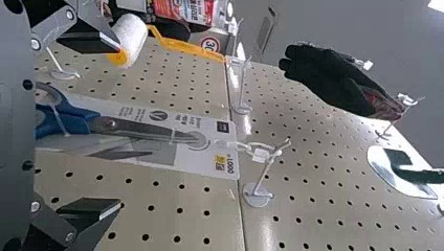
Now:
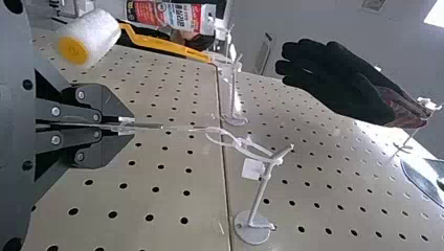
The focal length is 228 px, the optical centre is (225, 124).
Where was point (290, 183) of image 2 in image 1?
[286, 163]
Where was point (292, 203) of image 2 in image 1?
[286, 179]
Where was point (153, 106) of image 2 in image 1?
[173, 95]
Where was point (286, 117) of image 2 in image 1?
[285, 106]
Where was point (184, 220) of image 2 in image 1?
[207, 189]
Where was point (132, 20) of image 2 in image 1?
[150, 13]
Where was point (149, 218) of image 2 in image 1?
[181, 186]
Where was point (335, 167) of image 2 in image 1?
[323, 151]
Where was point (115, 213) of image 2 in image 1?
[157, 183]
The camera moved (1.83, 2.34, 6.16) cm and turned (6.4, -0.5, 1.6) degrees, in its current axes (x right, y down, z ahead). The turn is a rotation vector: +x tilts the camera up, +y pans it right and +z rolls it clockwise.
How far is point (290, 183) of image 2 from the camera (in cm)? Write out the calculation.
Same point in image 1: (286, 163)
Lens distortion: small
Corrected for the turn = (286, 163) rotated by (-6.4, 0.5, -1.6) degrees = (291, 188)
Disparity in y = 188 - 183 = 5 px, too small to triangulate
Estimated depth ≈ 26.0 cm
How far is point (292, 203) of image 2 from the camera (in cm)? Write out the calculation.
Same point in image 1: (286, 179)
Lens distortion: small
Corrected for the turn = (286, 179) rotated by (-6.4, 0.5, -1.6) degrees = (292, 205)
Disparity in y = 205 - 203 = 2 px, too small to triangulate
Estimated depth ≈ 24.0 cm
